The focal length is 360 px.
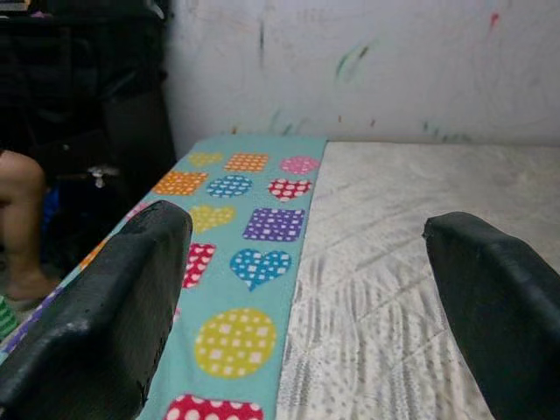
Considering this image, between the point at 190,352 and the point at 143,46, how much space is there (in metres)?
0.89

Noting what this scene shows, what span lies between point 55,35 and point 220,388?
95.7cm

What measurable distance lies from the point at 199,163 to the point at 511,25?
3.367ft

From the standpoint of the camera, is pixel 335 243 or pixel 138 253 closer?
pixel 138 253

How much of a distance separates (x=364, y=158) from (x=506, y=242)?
111.8 cm

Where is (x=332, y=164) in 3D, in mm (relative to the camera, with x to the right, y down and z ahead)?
(166, -136, 1135)

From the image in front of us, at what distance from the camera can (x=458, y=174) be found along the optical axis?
3.401 ft

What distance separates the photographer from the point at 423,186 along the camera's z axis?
0.98 metres

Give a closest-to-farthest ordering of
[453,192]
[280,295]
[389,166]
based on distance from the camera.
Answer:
[280,295], [453,192], [389,166]

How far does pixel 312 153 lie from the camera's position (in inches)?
46.94

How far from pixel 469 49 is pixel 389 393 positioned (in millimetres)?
1067

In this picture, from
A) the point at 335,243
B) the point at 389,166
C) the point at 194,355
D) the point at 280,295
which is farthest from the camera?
the point at 389,166

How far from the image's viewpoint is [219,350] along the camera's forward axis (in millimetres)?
556

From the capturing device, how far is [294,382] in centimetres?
50.4

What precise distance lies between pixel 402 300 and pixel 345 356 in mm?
159

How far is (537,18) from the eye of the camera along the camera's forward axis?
1046mm

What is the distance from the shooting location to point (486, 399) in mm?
77

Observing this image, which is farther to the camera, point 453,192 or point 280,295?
point 453,192

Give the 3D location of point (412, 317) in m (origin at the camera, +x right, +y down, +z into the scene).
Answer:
(0.218, 0.182, 0.593)

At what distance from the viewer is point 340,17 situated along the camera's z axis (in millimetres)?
1133

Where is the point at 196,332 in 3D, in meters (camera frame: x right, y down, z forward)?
(-0.138, 0.205, 0.589)

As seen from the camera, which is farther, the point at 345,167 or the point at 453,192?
the point at 345,167

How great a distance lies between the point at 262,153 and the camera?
47.40 inches
